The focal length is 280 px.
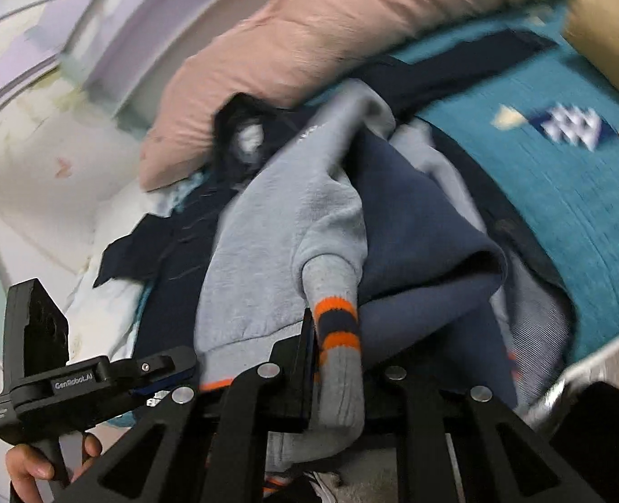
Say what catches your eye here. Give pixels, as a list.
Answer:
- teal bedspread [599,208]

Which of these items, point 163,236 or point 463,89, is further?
point 163,236

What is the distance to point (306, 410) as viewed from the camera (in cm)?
6.5

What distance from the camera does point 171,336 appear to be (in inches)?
14.11

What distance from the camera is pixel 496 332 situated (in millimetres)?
128

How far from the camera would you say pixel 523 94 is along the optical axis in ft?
0.68

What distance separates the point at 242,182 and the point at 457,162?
35.9 cm

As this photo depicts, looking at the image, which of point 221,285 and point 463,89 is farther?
point 463,89

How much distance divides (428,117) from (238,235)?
0.868ft

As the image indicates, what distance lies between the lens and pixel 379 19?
0.36 m

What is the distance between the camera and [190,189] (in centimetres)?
67.7

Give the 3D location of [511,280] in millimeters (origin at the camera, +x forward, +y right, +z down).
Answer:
(149, 134, 20)

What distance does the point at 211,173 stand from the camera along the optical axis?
0.60m

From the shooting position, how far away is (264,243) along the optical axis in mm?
150

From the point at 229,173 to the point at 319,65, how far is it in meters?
0.28

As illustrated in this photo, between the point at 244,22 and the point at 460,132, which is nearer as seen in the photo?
the point at 460,132

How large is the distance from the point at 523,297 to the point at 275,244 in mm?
160

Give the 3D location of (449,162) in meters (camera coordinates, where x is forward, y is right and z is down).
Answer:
(0.222, 0.127, -0.082)
